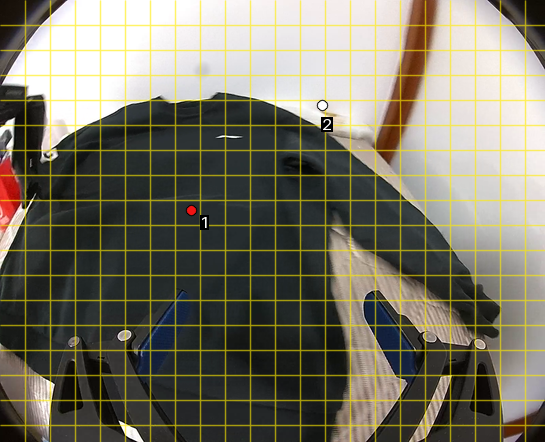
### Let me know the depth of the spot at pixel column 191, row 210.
0.208 m.

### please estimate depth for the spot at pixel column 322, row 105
0.475 m.

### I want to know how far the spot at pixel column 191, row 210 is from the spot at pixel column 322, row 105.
0.462 m.

